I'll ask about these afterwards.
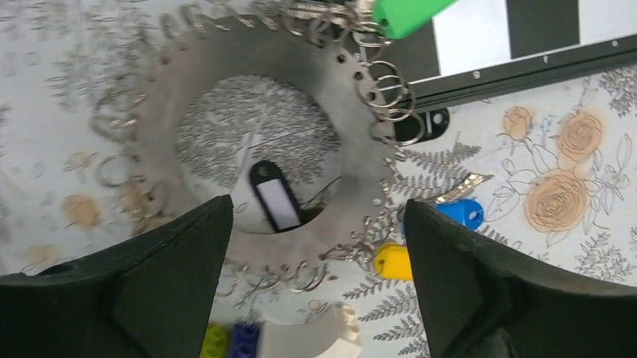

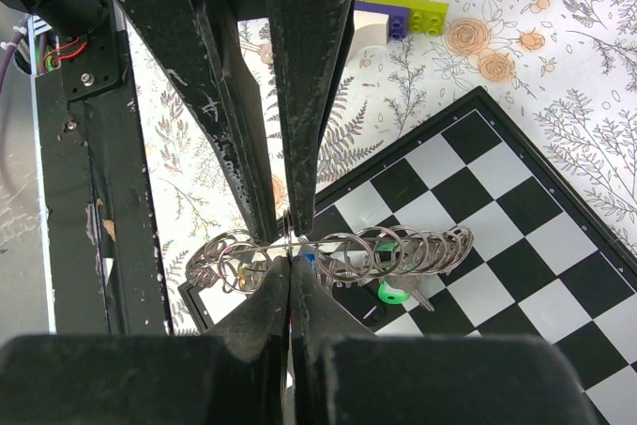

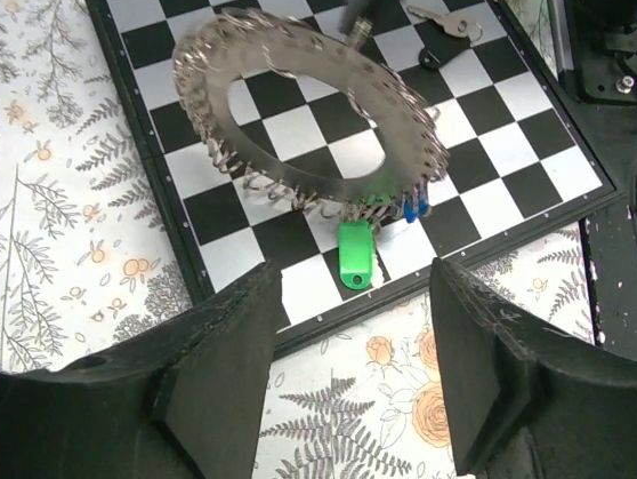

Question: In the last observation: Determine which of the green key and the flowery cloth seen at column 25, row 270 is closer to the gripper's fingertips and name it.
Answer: green key

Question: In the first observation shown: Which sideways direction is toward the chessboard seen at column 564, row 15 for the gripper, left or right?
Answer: right

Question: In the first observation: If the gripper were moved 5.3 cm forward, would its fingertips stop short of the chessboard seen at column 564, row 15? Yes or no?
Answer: Yes.

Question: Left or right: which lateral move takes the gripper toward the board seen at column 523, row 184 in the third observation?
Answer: right

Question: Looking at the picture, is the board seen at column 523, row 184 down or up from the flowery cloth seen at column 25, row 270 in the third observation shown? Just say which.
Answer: up

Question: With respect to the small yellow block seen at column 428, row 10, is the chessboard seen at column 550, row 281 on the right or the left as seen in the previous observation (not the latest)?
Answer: right

